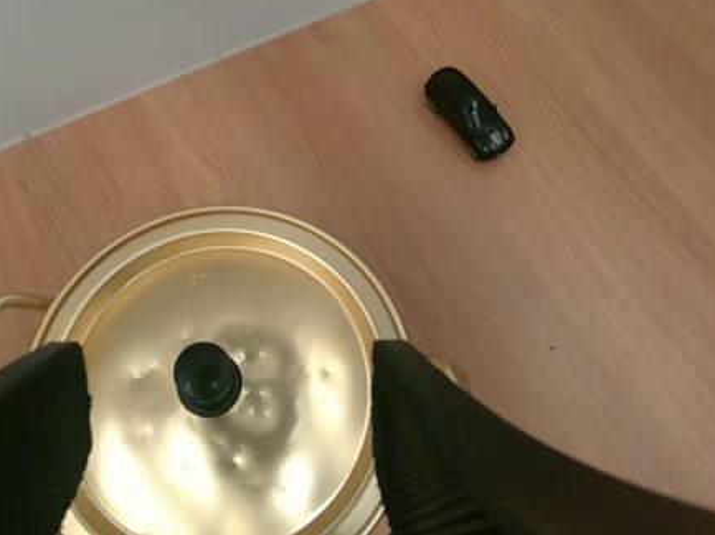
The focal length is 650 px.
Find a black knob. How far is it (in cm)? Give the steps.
Position in the image: (207, 375)
Edge pixels: (182, 404), (229, 357)
Size in pixels = sqrt((229 - 182)**2 + (404 - 357)**2) = 66 px
Physical size ~ 2.7 cm
Distance from the camera = focal length * physical size / size in pixels = 650 * 2.7 / 66 = 26.6 cm
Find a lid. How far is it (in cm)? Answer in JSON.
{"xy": [228, 326], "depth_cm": 28.6}
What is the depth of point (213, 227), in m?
0.31
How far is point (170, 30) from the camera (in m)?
0.40
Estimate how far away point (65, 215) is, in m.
0.40
